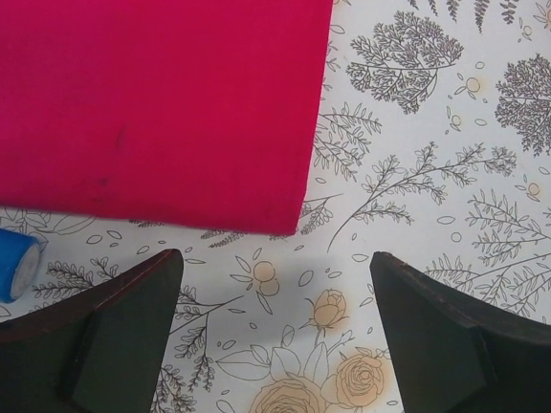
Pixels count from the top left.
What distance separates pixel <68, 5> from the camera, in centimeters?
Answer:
Around 15.9cm
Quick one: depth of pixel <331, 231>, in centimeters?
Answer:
Around 19.1cm
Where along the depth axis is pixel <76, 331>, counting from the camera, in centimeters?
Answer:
Around 7.5cm
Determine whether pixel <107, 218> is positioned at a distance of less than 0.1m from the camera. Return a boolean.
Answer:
False
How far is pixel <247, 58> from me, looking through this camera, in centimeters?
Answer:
Around 17.4cm
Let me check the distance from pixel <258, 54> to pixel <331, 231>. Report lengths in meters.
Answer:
Around 0.093m
